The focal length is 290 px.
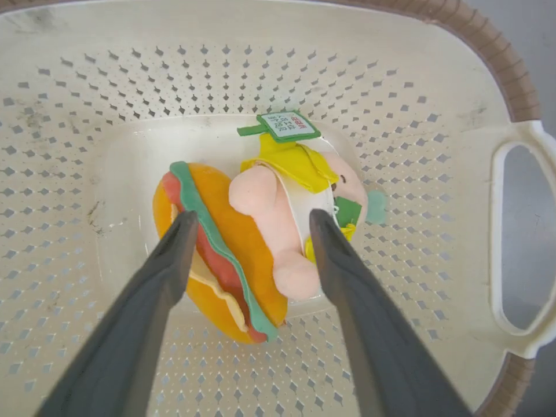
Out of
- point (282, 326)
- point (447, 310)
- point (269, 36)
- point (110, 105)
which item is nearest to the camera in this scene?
point (269, 36)

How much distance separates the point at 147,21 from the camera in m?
0.131

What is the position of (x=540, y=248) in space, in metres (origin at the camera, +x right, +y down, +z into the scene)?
(0.293, 0.045, 0.325)

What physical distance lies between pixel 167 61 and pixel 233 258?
129mm

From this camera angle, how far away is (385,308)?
2.57 inches

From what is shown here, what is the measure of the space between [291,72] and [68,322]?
0.239 meters

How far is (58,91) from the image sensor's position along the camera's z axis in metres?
0.168

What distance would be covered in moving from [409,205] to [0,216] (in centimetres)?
27.1

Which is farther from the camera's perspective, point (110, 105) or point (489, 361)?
point (110, 105)

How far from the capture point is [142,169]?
255 millimetres

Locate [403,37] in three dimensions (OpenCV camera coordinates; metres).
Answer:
(0.064, -0.087, 0.144)

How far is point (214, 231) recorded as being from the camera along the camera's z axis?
181 millimetres

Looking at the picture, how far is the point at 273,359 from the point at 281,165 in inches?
5.79

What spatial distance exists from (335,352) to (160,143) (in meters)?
0.231

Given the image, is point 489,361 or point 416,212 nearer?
point 489,361

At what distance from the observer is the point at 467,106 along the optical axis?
0.154 meters

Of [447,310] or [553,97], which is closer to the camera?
[447,310]

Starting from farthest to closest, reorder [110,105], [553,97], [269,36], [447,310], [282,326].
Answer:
[553,97], [282,326], [110,105], [447,310], [269,36]

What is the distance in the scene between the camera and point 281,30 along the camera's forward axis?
144 mm

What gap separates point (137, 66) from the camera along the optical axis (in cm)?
16.8

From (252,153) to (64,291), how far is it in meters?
0.188

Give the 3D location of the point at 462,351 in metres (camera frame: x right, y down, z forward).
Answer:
(0.104, 0.081, 0.164)

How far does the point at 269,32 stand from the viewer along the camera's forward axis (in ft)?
0.476
